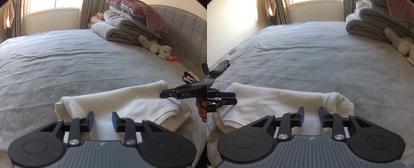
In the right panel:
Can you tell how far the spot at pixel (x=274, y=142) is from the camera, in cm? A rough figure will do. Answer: 5 cm
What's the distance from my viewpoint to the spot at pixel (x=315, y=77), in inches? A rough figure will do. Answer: 11 in
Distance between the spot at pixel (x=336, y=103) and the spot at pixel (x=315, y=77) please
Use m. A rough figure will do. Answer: 0.14 m
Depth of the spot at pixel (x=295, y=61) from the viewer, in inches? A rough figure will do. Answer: 14 in
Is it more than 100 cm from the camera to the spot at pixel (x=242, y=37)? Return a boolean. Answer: True
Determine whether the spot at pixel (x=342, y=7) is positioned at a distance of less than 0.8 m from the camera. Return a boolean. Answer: False
